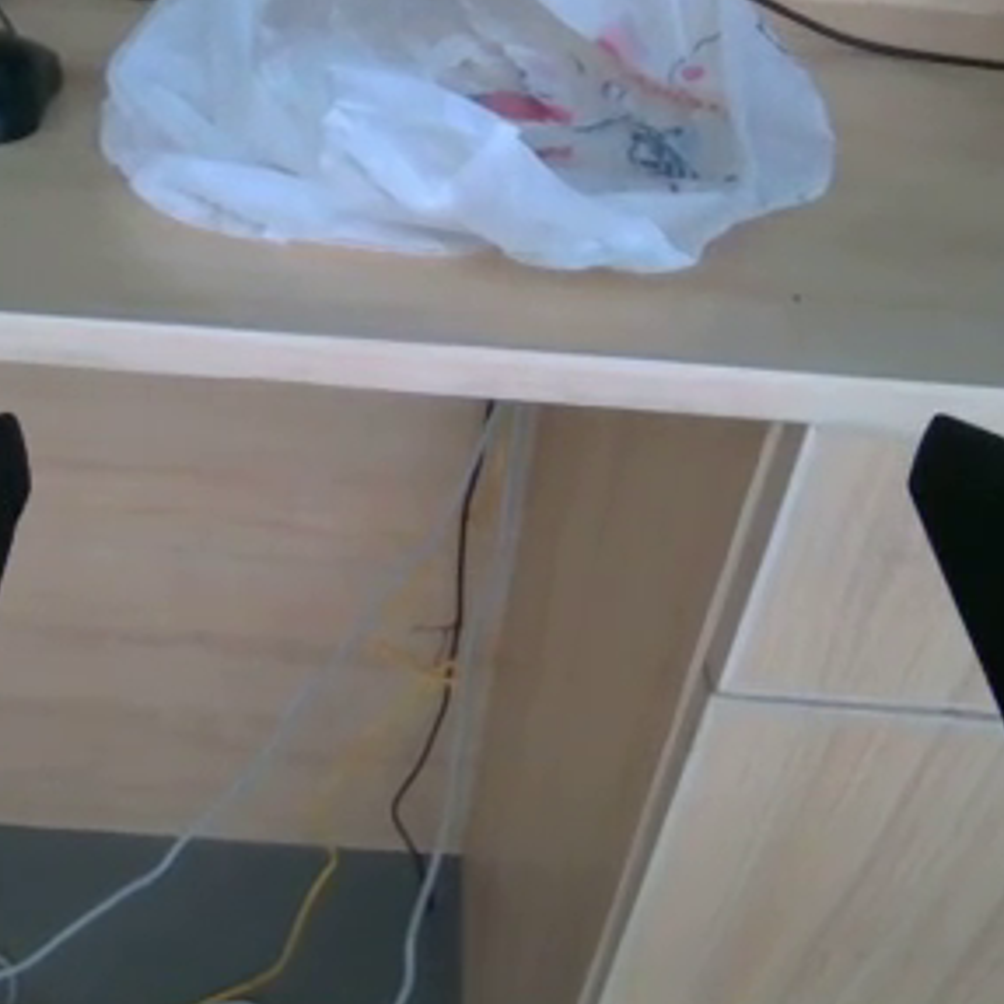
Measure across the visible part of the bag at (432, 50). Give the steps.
Physical size ~ 29.3 cm
Opposite edges: (127, 38), (798, 66)
Apparent size = sqrt((798 - 127)**2 + (66 - 38)**2) = 672 px
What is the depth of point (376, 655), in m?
1.124
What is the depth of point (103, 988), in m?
1.183
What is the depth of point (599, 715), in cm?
63.4
